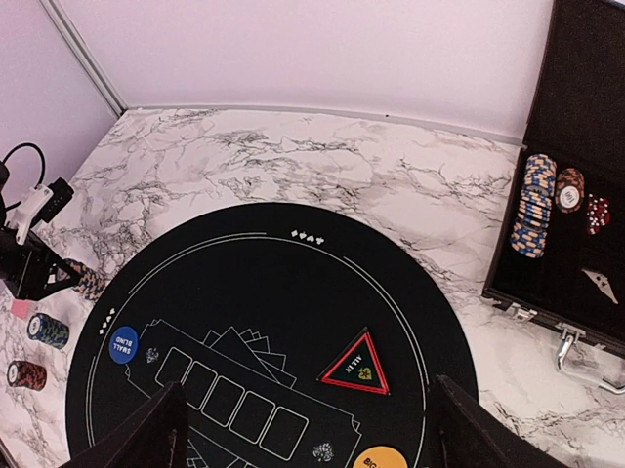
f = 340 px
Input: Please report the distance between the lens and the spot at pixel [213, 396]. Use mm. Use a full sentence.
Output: In camera coordinates, the spot at pixel [213, 396] has a depth of 308 millimetres.
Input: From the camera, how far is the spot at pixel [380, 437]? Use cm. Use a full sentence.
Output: From the viewpoint of this photo, the spot at pixel [380, 437] is 25.6 centimetres away.
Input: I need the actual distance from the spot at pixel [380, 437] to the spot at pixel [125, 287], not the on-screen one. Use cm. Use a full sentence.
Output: Going straight from the spot at pixel [380, 437] to the spot at pixel [125, 287] covers 36.2 centimetres.
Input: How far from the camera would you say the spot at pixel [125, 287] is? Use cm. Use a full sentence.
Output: The depth of the spot at pixel [125, 287] is 40.9 centimetres.
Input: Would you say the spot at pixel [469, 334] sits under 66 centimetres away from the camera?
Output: yes
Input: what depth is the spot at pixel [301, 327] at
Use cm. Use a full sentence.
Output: The estimated depth of the spot at pixel [301, 327] from the camera is 33.1 centimetres.
